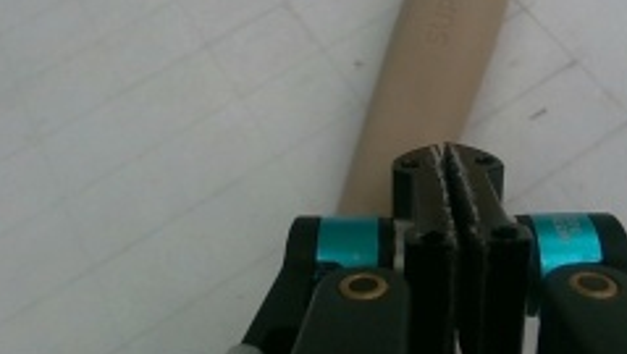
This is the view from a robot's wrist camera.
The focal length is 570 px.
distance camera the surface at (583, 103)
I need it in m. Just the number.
0.125

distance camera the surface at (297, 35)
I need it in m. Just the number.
0.148

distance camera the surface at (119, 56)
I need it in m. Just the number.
0.156

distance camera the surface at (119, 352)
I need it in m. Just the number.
0.123

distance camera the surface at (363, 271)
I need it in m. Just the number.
0.069

